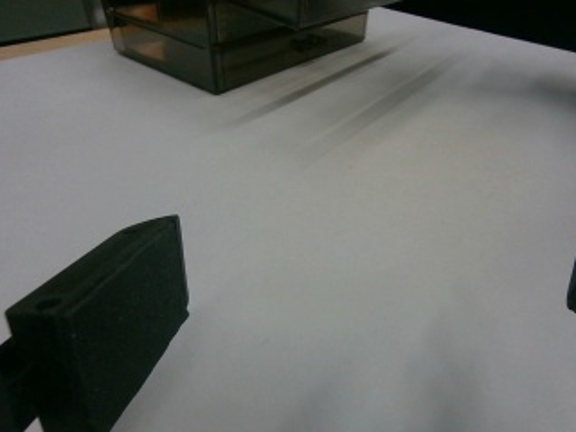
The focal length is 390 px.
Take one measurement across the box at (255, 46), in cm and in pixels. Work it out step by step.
Real size ≈ 22.5 cm
Opposite edges: (114, 46), (344, 46)
Size in pixels = 344 - 114 = 230 px
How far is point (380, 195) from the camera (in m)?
0.230
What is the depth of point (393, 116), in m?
0.314
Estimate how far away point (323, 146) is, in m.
0.266
